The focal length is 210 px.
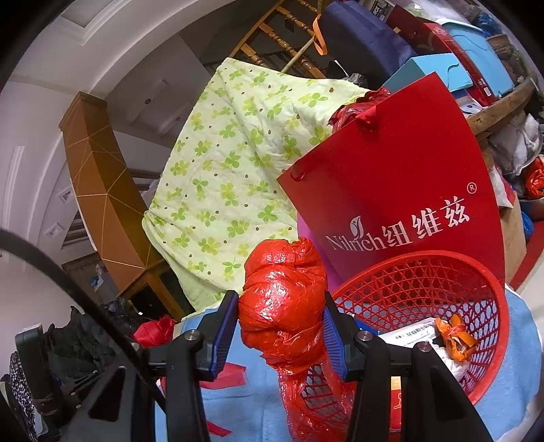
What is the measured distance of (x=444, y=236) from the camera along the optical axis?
0.654 ft

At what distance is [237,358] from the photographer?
1.701 ft

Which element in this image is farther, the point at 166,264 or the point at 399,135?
the point at 166,264

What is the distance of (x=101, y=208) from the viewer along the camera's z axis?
1036mm

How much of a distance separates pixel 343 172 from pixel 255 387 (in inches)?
17.00

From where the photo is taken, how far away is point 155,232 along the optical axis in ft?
3.919

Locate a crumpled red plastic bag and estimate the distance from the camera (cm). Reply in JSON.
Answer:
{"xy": [284, 299], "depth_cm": 10.1}

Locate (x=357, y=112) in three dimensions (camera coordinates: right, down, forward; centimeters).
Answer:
(17.0, -26.6, 35.4)

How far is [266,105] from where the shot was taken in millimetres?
788

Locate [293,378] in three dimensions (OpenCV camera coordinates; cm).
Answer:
(1.2, 9.0, 11.3)

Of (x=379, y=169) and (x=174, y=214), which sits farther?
(x=174, y=214)

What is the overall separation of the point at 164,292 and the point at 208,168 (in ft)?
2.604

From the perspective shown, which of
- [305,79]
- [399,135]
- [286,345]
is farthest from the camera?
[305,79]

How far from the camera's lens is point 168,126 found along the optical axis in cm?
281.3

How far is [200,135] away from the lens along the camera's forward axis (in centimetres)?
112.9

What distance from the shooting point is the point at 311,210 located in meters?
0.356

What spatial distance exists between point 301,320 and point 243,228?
1.067 meters

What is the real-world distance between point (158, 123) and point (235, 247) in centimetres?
288.7
